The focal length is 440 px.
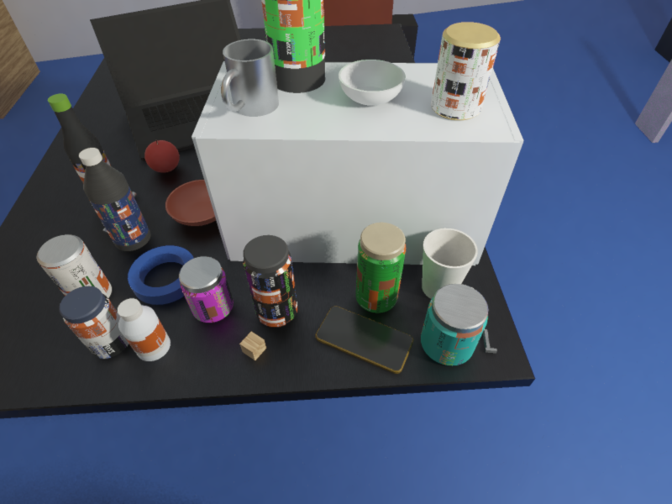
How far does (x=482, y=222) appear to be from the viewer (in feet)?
2.357

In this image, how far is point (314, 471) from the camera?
123.3 centimetres

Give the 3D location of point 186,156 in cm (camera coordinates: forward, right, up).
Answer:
(102.1, -34.4, 22.0)

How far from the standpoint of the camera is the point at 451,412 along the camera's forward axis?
1341 millimetres

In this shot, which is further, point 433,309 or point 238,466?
point 238,466

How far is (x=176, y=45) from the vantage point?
3.744 feet

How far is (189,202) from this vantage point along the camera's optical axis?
90.9cm

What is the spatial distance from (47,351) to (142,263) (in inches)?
7.70

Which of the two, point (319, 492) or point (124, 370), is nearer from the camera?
point (124, 370)

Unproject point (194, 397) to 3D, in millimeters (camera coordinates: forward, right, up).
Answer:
(642, -206, -212)

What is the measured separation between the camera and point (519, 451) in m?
1.265

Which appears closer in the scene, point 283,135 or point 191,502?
point 283,135

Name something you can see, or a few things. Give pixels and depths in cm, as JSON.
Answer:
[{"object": "cup", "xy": [448, 254], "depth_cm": 74.8}, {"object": "block", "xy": [253, 345], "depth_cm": 66.8}, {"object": "bowl", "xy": [191, 204], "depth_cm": 90.8}, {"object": "laptop", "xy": [166, 65], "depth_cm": 114.4}]

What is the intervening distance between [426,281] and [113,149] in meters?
0.797

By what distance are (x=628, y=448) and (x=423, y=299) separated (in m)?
0.988

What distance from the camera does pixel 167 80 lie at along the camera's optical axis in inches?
45.40

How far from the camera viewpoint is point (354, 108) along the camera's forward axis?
0.662 meters

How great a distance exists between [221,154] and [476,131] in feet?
1.193
